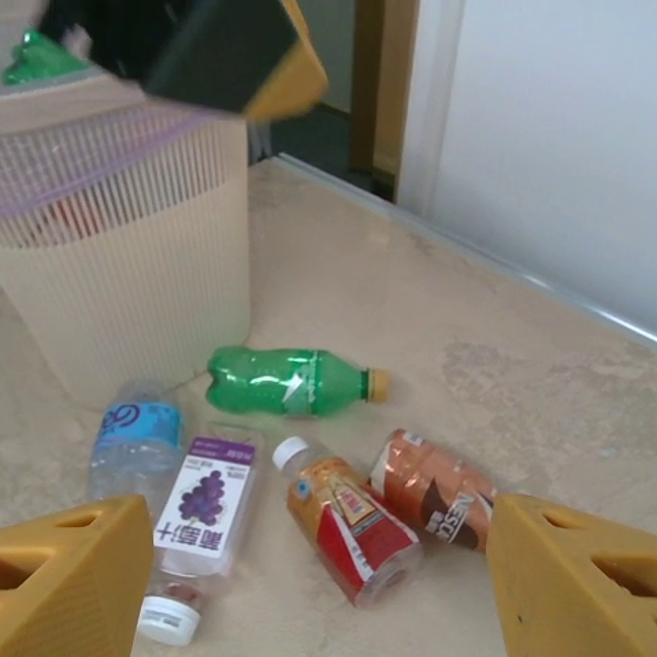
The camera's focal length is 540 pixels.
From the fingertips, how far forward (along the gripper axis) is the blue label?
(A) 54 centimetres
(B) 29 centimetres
B
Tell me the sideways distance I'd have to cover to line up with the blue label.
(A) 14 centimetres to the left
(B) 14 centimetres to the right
A
